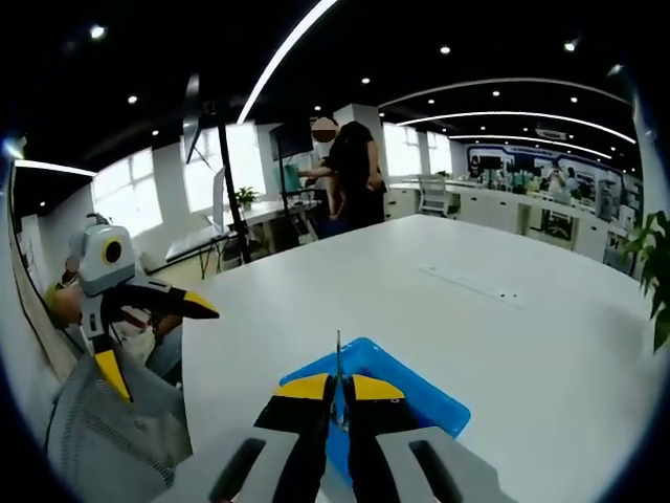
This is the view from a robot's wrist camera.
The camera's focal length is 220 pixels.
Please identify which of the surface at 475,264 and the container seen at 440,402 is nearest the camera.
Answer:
The container seen at 440,402.
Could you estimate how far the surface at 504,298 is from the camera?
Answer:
364 millimetres.
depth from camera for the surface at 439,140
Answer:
5259 millimetres.
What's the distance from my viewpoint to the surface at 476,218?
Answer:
2159 millimetres.
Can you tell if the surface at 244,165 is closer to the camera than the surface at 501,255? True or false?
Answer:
False.
